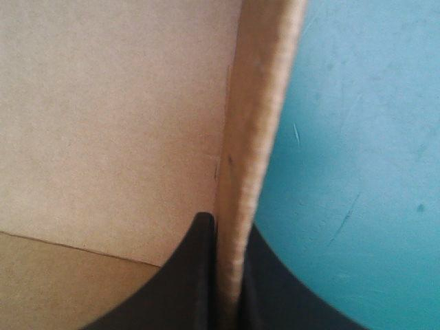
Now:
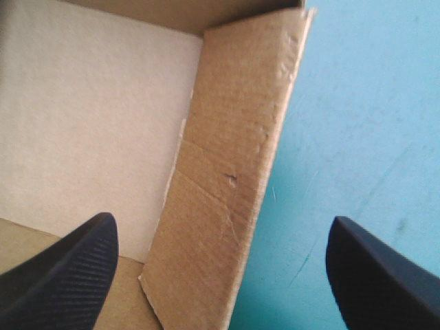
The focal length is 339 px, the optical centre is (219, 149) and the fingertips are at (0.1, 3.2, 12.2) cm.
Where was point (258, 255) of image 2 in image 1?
[278, 215]
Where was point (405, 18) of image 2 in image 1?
out of view
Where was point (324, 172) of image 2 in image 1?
[370, 95]
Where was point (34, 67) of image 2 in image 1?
out of view
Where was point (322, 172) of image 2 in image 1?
[366, 97]
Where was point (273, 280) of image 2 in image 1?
[303, 245]
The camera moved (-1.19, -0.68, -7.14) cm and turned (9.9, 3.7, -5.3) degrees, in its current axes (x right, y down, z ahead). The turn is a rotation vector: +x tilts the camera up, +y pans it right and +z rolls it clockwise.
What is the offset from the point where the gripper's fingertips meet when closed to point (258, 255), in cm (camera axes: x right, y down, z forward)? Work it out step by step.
In image 1: (278, 215)
Lens distortion: small
With the camera's turn undone = (278, 215) rotated by (-9.9, -3.7, 5.3) degrees = (249, 282)
Shift in y = 282 - 255 = 27 px
Pixels from centre = 282 - 149 = 133 px
Depth = (focal length * move down - pixels from centre * move ahead) / shift = (339 * (-0.68) - 133 * (-7.14)) / 27 = (-230.52 - (-949.62)) / 27 = 719.1 / 27 = 26.6 cm
Right of the camera = (x - centre x) * depth / focal length = (258 - 219) * 26.6 / 339 = 3.1 cm
Down from the camera = (y - centre y) * depth / focal length = (255 - 149) * 26.6 / 339 = 8.3 cm
From the fingertips = (right, down, depth) - fingertips = (3.1, 8.3, 26.6) - (0.1, 3.2, 12.2) = (3.0, 5.1, 14.4) cm
Would the fingertips close on that exact spot? no
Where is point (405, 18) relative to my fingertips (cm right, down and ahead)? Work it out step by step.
In image 1: out of view, so can't triangulate
Depth ~ 23.2 cm
Right of the camera ~ 12.6 cm
Down from the camera ~ -8.8 cm
From the fingertips = (right, down, depth) - fingertips = (12.6, -8.8, 23.2) - (0.1, 3.2, 12.2) = (12.5, -12.0, 11.0) cm
Would the fingertips close on that exact spot? no
